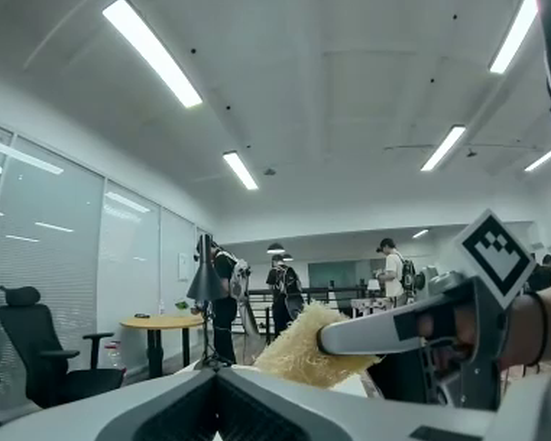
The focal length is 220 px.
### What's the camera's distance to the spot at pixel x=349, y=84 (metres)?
The camera sees the spot at pixel x=349, y=84 at a depth of 3.09 m.

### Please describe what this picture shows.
The picture shows a bright indoor room with a gripper near a tan, fibrous object in the foreground, and a black lamp, an office chair, a round table and several people beyond it.

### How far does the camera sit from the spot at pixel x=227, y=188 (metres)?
The camera sees the spot at pixel x=227, y=188 at a depth of 5.27 m.

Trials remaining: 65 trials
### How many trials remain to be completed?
There are 65 trials remaining.

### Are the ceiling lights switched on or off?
The ceiling lights are switched on.

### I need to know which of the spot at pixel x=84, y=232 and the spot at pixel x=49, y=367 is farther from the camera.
Between the spot at pixel x=84, y=232 and the spot at pixel x=49, y=367, the more distant from the lens is the spot at pixel x=84, y=232.

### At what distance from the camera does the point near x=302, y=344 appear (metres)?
Relative to the camera, the point near x=302, y=344 sits at a depth of 0.17 m.

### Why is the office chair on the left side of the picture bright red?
The office chair on the left is black, not bright red.

